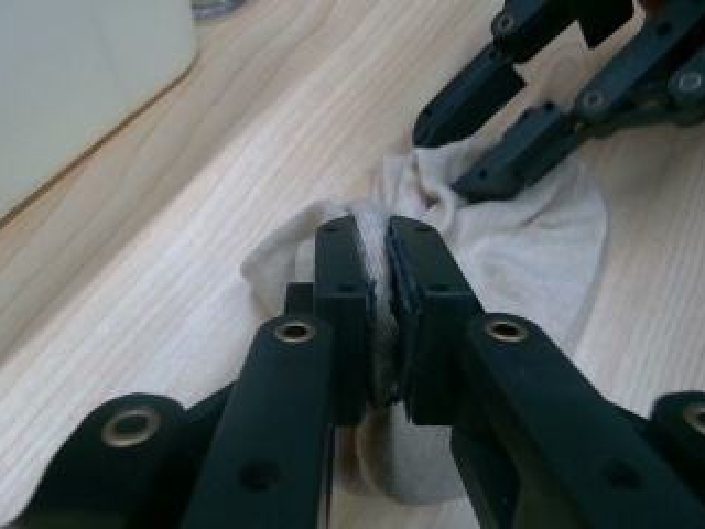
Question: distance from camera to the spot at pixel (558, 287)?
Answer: 15.6 centimetres

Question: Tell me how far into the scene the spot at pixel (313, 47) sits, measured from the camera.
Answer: 22.4 centimetres

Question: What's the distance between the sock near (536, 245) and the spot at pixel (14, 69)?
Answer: 17.3 centimetres

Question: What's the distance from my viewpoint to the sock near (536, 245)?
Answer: 16.5 centimetres

